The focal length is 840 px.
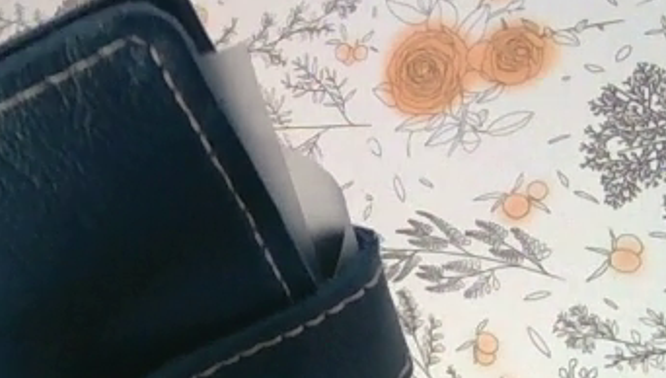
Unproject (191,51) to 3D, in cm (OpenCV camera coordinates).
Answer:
(-1.4, -1.3, 8.0)

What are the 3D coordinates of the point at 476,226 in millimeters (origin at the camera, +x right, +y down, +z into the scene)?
(60, 16, 396)

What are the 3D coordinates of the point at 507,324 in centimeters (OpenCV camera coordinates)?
(7.1, 5.7, 38.4)

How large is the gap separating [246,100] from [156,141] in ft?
0.036

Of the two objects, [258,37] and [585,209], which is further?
[258,37]

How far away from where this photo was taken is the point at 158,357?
10.0 cm

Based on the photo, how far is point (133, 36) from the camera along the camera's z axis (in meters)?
0.077

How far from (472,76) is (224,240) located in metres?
0.326

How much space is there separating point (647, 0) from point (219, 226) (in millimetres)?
322

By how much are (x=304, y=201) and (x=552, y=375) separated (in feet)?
0.969

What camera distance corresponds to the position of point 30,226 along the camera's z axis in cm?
8.5

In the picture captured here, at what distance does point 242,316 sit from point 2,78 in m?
0.041

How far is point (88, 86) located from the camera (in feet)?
0.257

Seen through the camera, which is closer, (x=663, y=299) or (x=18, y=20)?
(x=663, y=299)

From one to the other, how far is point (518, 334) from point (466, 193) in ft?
0.211

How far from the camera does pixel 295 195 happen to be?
9.9 centimetres

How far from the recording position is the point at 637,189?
0.365 metres

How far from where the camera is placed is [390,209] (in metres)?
0.418

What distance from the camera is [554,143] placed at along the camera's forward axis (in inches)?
15.10

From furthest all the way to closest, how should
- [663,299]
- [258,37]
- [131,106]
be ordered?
[258,37]
[663,299]
[131,106]

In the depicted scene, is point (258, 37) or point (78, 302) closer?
point (78, 302)

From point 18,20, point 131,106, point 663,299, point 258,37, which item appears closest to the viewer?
point 131,106

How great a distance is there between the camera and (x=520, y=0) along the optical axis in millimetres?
398
